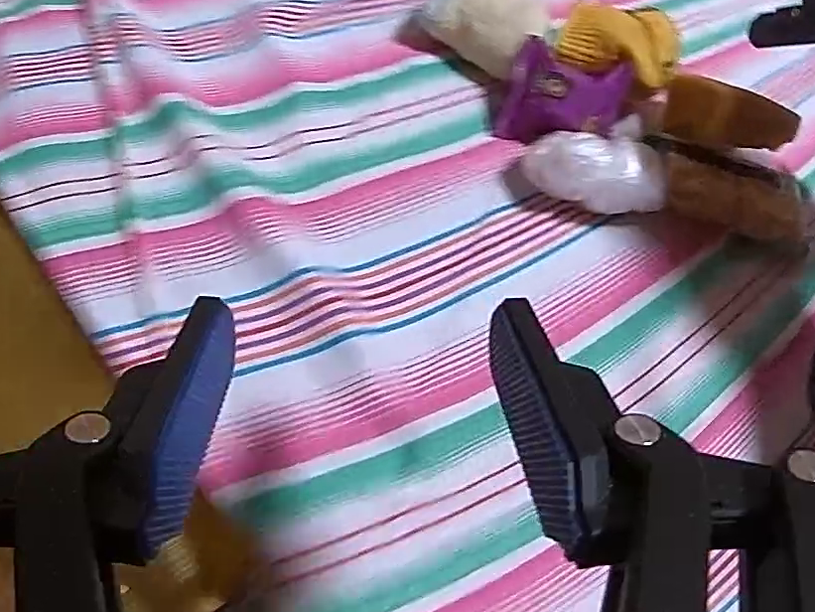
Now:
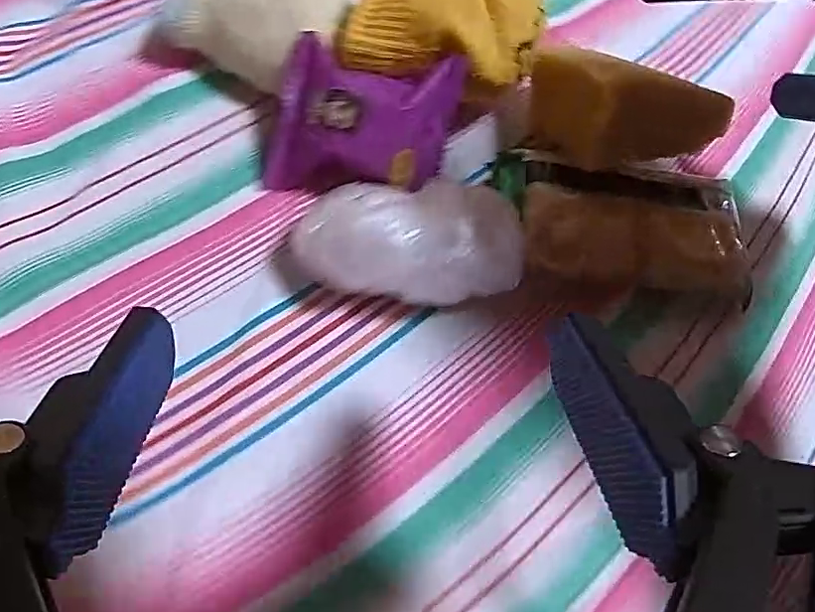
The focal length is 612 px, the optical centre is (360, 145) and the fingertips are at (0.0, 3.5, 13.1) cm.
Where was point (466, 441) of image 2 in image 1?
[627, 302]
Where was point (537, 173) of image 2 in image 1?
[673, 147]
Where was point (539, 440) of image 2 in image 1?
[672, 310]
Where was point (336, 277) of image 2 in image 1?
[553, 184]
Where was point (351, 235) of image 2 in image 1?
[568, 157]
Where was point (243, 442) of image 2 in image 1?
[485, 283]
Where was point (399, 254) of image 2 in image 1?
[596, 172]
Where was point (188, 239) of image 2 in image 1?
[443, 159]
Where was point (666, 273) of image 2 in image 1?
[752, 224]
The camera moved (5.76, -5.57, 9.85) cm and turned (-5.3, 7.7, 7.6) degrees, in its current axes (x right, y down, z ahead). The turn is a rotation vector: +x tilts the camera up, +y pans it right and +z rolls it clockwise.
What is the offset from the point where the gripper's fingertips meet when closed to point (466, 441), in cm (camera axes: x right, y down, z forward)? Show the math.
Same point in image 1: (627, 302)
Lens distortion: significant, but it mostly cancels in the depth
With the camera's turn undone = (627, 302) rotated by (5.3, -7.7, -7.6) degrees = (544, 208)
Shift in y = 208 − 441 = -233 px
Pixels from centre = 208 − 145 = 63 px
Depth = (focal length × move down − pixels from centre × move ahead) ÷ shift = (612 × (-5.57) − 63 × 9.85) ÷ (-233) = (-3408.84 − 620.55) ÷ (-233) = -4029.39 ÷ (-233) = 17.3 cm
Right of the camera ≈ 3.3 cm
Down from the camera ≈ 9.2 cm
Offset = (right, down, depth) − fingertips = (3.3, 9.2, 17.3) − (0.0, 3.5, 13.1) = (3.3, 5.7, 4.2) cm
Between the fingers? no
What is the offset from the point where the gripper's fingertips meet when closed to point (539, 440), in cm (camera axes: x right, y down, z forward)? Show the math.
Same point in image 1: (672, 310)
Lens distortion: significant, but it mostly cancels in the depth
With the camera's turn undone = (672, 310) rotated by (5.3, -7.7, -7.6) degrees = (584, 209)
Shift in y = 209 − 440 = -231 px
Pixels from centre = 209 − 145 = 64 px
Depth = (focal length × move down − pixels from centre × move ahead) ÷ shift = (612 × (-5.57) − 64 × 9.85) ÷ (-231) = (-3408.84 − 630.4) ÷ (-231) = -4039.24 ÷ (-231) = 17.5 cm
Right of the camera ≈ 5.8 cm
Down from the camera ≈ 9.5 cm
Offset = (right, down, depth) − fingertips = (5.8, 9.5, 17.5) − (0.0, 3.5, 13.1) = (5.8, 6.0, 4.4) cm
Between the fingers? no
